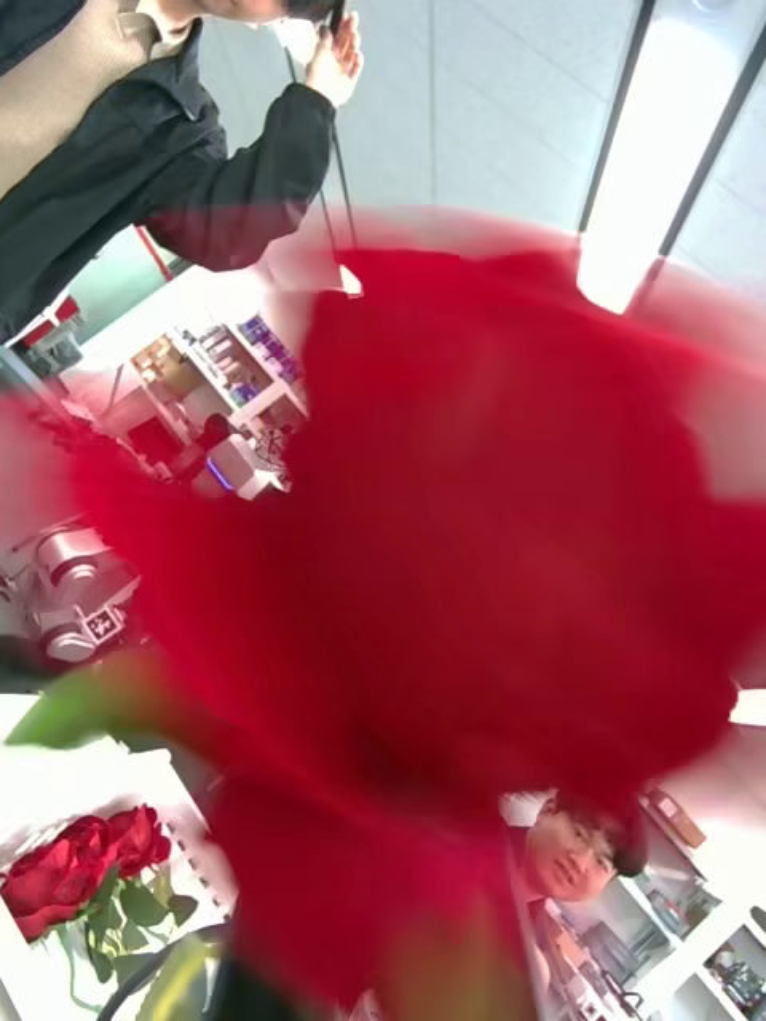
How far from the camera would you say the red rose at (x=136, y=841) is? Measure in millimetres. 690 mm
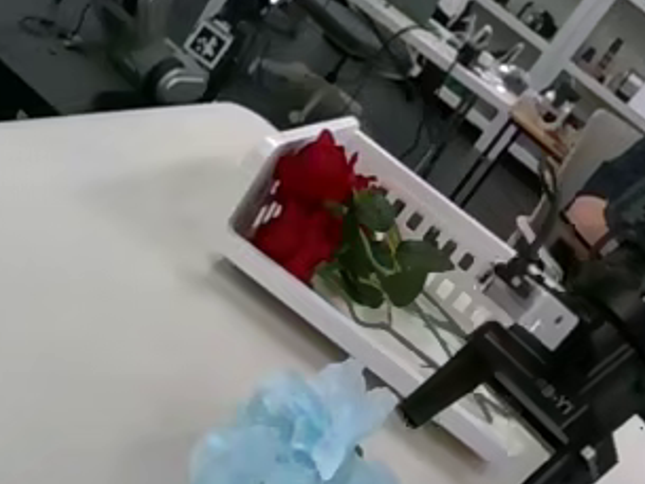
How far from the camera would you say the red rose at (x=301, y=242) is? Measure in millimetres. 741 mm
